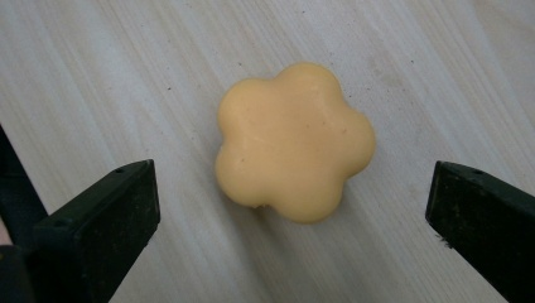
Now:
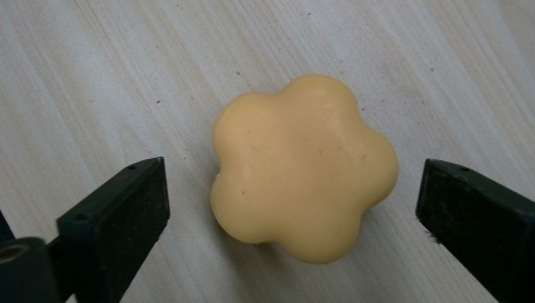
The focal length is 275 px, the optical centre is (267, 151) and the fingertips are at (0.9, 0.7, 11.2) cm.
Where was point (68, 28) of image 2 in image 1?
[91, 24]
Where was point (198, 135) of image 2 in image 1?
[204, 118]
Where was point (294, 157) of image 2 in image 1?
[285, 131]
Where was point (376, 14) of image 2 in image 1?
[363, 12]
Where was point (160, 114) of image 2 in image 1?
[171, 99]
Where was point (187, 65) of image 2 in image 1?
[195, 56]
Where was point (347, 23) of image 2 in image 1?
[337, 20]
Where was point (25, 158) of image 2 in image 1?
[53, 137]
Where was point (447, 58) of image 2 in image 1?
[426, 51]
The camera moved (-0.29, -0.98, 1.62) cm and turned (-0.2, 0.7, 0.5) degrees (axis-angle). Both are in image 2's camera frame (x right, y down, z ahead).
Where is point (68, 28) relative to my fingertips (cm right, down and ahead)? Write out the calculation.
Match in image 1: (91, 24)
Lens distortion: small
Without the rotation = (91, 24) rotated by (0.2, -0.7, -0.5) degrees = (85, 23)
Shift in x = 85 − 68 = 17 px
Pixels from centre = 85 − 267 = -182 px
Depth = (focal length × move right − pixels from centre × move ahead) / shift = (275 × (-0.29) − (-182) × 1.62) / 17 = (-79.75 − (-294.84)) / 17 = 215.09 / 17 = 12.7 cm
Right of the camera = (x − centre x) × depth / focal length = (68 − 267) × 12.7 / 275 = -9.2 cm
Down from the camera = (y − centre y) × depth / focal length = (28 − 151) × 12.7 / 275 = -5.7 cm
Offset = (right, down, depth) − fingertips = (-9.2, -5.7, 12.7) − (0.9, 0.7, 11.2) = (-10.1, -6.4, 1.5) cm
If I closed now, would that point be between the fingertips? no
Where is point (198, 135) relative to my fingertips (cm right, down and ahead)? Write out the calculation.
Match in image 1: (204, 118)
Lens distortion: small
Without the rotation = (204, 118) rotated by (0.2, -0.7, -0.5) degrees = (200, 117)
Shift in y = 117 − 135 = -18 px
Pixels from centre = 117 − 151 = -34 px
Depth = (focal length × move down − pixels from centre × move ahead) / shift = (275 × (-0.98) − (-34) × 1.62) / (-18) = (-269.5 − (-55.08)) / (-18) = -214.42 / (-18) = 11.9 cm
Right of the camera = (x − centre x) × depth / focal length = (198 − 267) × 11.9 / 275 = -3.0 cm
Down from the camera = (y − centre y) × depth / focal length = (135 − 151) × 11.9 / 275 = -0.7 cm
Offset = (right, down, depth) − fingertips = (-3.0, -0.7, 11.9) − (0.9, 0.7, 11.2) = (-3.9, -1.4, 0.7) cm
If I closed now, would that point be between the fingertips? maybe
